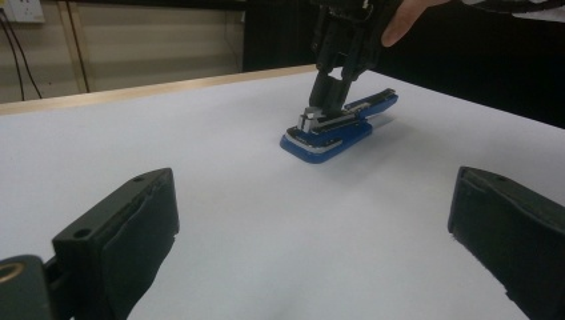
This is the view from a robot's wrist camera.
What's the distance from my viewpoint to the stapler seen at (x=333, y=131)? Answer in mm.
331 millimetres
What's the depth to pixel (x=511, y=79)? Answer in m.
0.719 metres
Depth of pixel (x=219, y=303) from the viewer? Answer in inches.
6.5 inches
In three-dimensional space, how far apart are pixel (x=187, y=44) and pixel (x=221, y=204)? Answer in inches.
63.2 inches
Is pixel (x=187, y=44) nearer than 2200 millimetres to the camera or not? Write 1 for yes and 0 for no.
1
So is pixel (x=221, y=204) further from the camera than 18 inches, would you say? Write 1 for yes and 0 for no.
0
